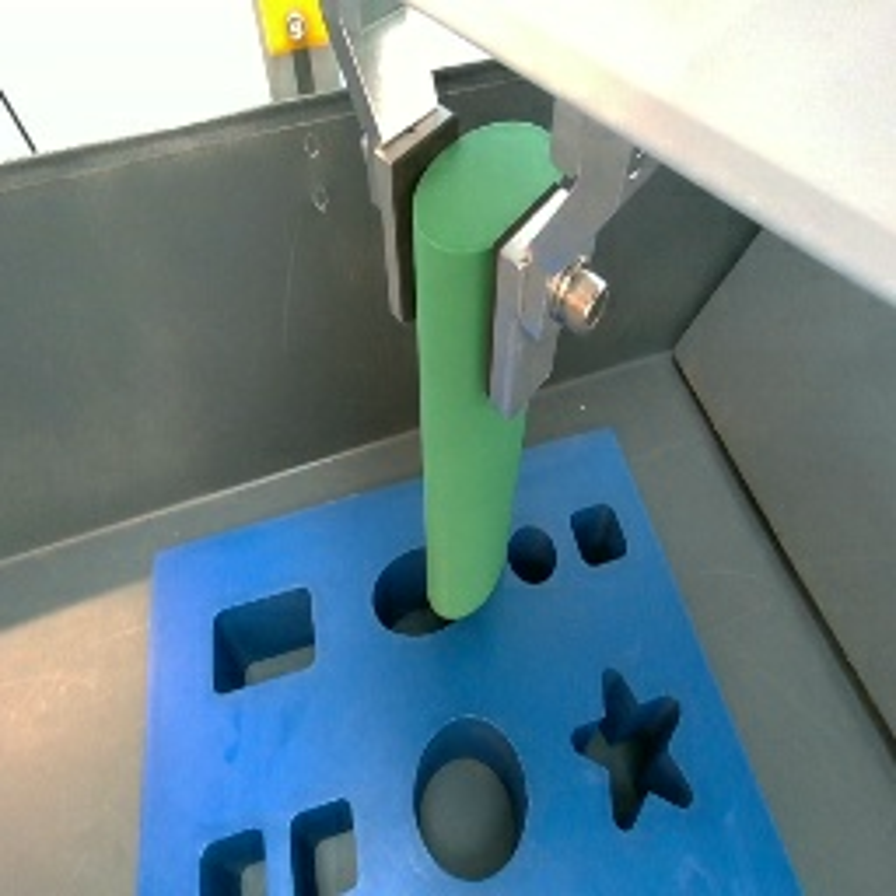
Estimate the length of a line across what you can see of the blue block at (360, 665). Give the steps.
True size ~ 23.6 cm
Endpoints: (152, 665), (705, 665)
Size in the image = 705 - 152 = 553 px
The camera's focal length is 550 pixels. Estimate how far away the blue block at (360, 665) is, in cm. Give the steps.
Distance from the camera = focal length * true size / size in the image = 550 * 23.6 / 553 = 23.5 cm
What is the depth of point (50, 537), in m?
0.312
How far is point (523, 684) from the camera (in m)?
0.228
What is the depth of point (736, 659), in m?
0.284
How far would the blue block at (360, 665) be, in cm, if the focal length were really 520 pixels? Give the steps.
Distance from the camera = focal length * true size / size in the image = 520 * 23.6 / 553 = 22.2 cm
